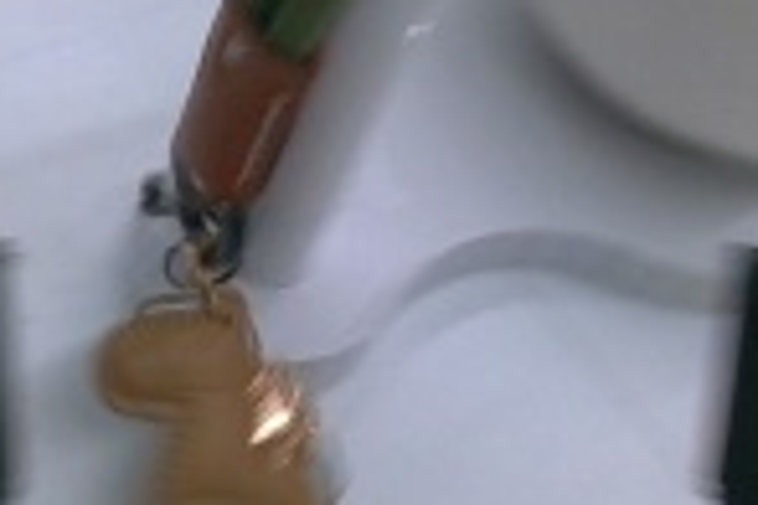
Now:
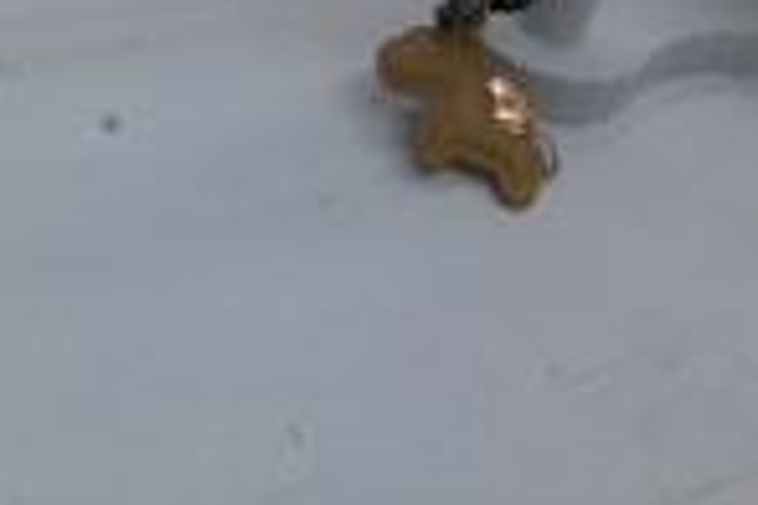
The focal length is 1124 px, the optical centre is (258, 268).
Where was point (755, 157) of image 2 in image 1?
[535, 408]
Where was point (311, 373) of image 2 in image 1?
out of view
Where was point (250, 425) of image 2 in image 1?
out of view
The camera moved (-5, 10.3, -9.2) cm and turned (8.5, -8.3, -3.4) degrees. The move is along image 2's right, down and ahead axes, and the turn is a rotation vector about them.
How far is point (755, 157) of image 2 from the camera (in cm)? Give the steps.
Same point in image 1: (535, 408)
Lens distortion: small
With the camera's turn undone = (535, 408) rotated by (-8.5, 8.3, 3.4) degrees = (713, 616)
Shift in y = 616 − 157 = 459 px
Pixels from centre = 616 − 268 = 348 px
Depth = (focal length × move down − pixels from centre × move ahead) ÷ shift = (1124 × 10.3 − 348 × (-9.2)) ÷ 459 = (11577.2 − (-3201.6)) ÷ 459 = 14778.8 ÷ 459 = 32.2 cm
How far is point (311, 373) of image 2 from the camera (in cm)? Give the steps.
Same point in image 1: out of view, so can't triangulate
Depth by eye ≈ 24.9 cm
